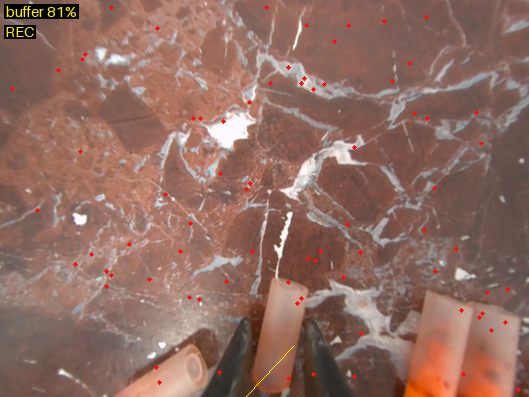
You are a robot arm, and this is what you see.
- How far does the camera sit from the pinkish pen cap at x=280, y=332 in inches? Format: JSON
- {"value_in": 3.4}
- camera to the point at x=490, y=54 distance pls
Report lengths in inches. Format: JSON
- {"value_in": 3.9}
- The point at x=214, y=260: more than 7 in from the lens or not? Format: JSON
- {"value": false}
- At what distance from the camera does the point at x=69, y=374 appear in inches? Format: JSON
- {"value_in": 4.0}
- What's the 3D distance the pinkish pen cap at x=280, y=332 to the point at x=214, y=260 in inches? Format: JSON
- {"value_in": 1.5}
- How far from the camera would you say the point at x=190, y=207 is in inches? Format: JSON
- {"value_in": 4.1}
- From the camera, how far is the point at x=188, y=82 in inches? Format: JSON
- {"value_in": 4.2}
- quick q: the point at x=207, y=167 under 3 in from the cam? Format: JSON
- {"value": false}
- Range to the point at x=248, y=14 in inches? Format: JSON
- {"value_in": 4.2}
